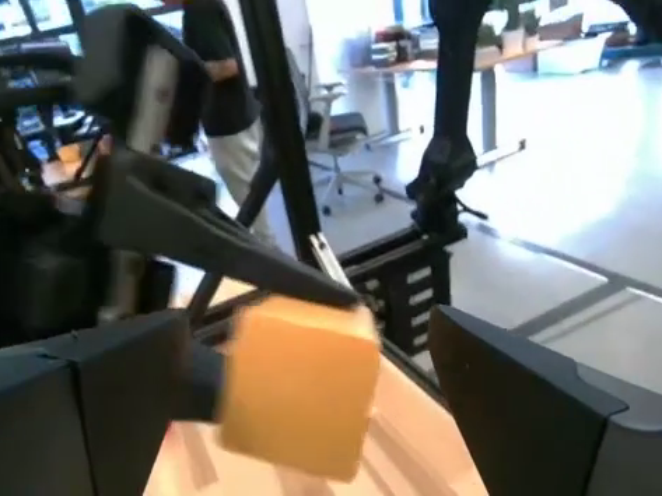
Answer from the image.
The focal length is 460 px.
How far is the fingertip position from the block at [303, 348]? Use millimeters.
Around 12 mm
